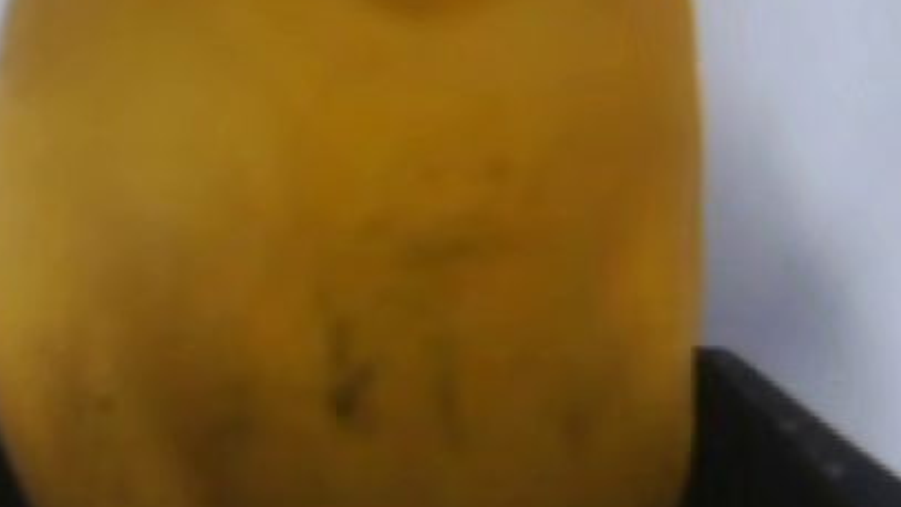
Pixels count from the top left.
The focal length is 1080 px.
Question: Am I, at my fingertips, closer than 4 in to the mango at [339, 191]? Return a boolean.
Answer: True

